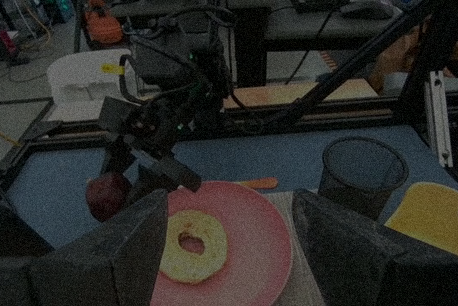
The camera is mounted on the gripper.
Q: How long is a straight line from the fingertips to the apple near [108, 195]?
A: roughly 261 millimeters
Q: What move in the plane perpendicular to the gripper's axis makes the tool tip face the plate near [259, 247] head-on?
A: right by 52 millimeters and down by 175 millimeters
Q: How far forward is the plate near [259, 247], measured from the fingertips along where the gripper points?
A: roughly 192 millimeters
